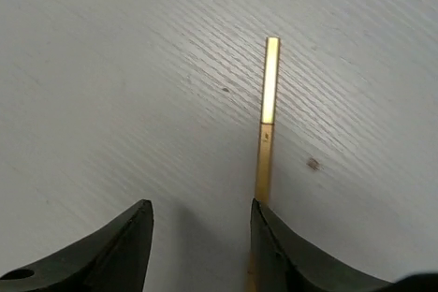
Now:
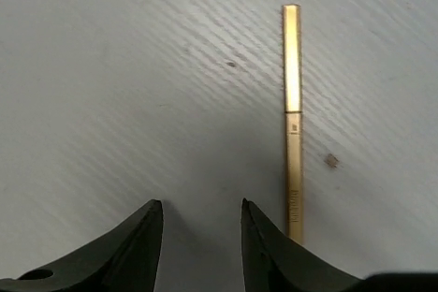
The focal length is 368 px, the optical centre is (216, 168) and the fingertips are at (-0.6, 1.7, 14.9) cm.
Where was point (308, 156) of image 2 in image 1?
[292, 161]
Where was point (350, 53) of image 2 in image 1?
[322, 74]
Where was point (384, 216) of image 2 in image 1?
[362, 209]
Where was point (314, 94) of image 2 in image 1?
[295, 110]
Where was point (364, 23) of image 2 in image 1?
[333, 50]
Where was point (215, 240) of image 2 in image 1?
[216, 235]
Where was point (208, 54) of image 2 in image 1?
[205, 83]
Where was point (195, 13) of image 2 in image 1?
[194, 51]
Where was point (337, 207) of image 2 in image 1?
[320, 202]
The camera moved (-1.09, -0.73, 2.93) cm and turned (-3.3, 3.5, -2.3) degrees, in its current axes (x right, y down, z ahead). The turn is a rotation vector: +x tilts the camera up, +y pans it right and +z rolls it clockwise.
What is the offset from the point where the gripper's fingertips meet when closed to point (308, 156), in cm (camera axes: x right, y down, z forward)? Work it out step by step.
Match in image 1: (292, 161)
Lens distortion: small
With the camera's turn undone = (292, 161) rotated by (3.3, -3.5, 2.3) degrees = (270, 143)
Parallax in x = 270 - 308 = -38 px
Pixels from centre = 270 - 216 = 54 px
Depth = (focal length × move right - pixels from centre × move ahead) / parallax = (368 × (-1.09) - 54 × 2.93) / (-38) = (-401.12 - 158.22) / (-38) = -559.34 / (-38) = 14.7 cm
Right of the camera = (x - centre x) × depth / focal length = (308 - 216) × 14.7 / 368 = 3.7 cm
Down from the camera = (y - centre y) × depth / focal length = (156 - 168) × 14.7 / 368 = -0.5 cm
Offset = (right, down, depth) - fingertips = (3.7, -0.5, 14.7) - (-0.6, 1.7, 14.9) = (4.3, -2.2, -0.2) cm
Is that point where the fingertips would close? no
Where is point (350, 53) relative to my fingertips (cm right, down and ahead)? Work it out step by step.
Match in image 1: (322, 74)
Lens distortion: small
With the camera's turn undone = (322, 74) rotated by (3.3, -3.5, 2.3) degrees = (304, 57)
Parallax in x = 304 - 350 = -46 px
Pixels from centre = 304 - 216 = 88 px
Depth = (focal length × move right - pixels from centre × move ahead) / parallax = (368 × (-1.09) - 88 × 2.93) / (-46) = (-401.12 - 257.84) / (-46) = -658.96 / (-46) = 14.3 cm
Right of the camera = (x - centre x) × depth / focal length = (350 - 216) × 14.3 / 368 = 5.2 cm
Down from the camera = (y - centre y) × depth / focal length = (53 - 168) × 14.3 / 368 = -4.5 cm
Offset = (right, down, depth) - fingertips = (5.2, -4.5, 14.3) - (-0.6, 1.7, 14.9) = (5.8, -6.2, -0.6) cm
Is that point where the fingertips would close? no
